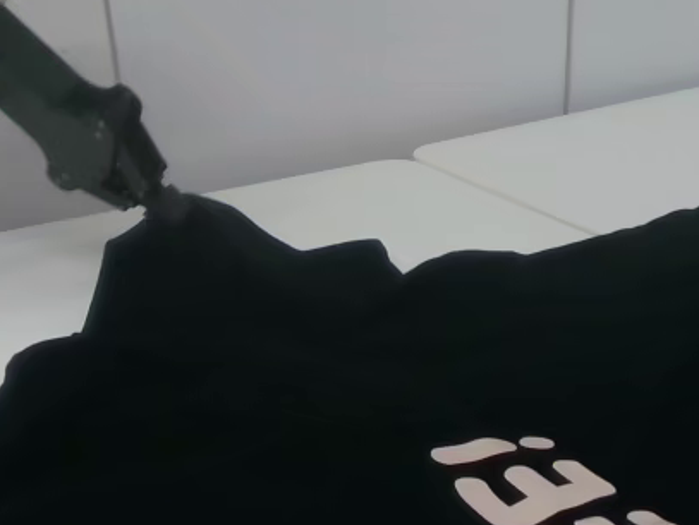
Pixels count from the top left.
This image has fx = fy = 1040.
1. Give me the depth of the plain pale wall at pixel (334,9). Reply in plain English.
Estimated at 0.856 m.
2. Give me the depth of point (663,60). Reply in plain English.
Estimated at 1.000 m.
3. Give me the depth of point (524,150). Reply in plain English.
Estimated at 0.856 m.
